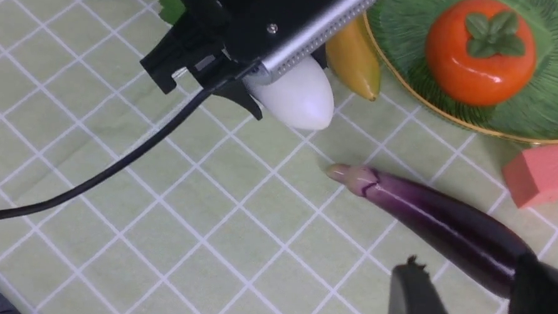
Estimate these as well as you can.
the point at (210, 128) observed depth: 465 millimetres
camera range to the point at (264, 239): 429 millimetres
range to the point at (430, 125): 484 millimetres
depth of the point at (81, 103): 466 millimetres
camera-to-point at (352, 108) distance: 485 millimetres
